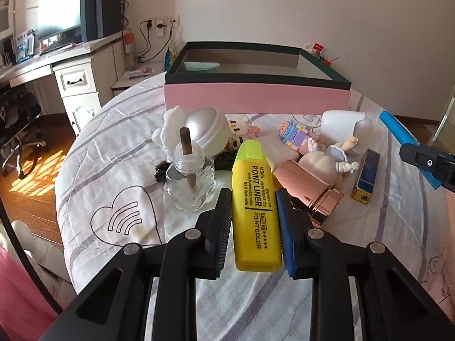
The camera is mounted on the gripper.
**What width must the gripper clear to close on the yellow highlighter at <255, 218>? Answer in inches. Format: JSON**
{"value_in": 0.9}

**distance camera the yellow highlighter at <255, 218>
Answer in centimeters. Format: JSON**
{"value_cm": 9.6}

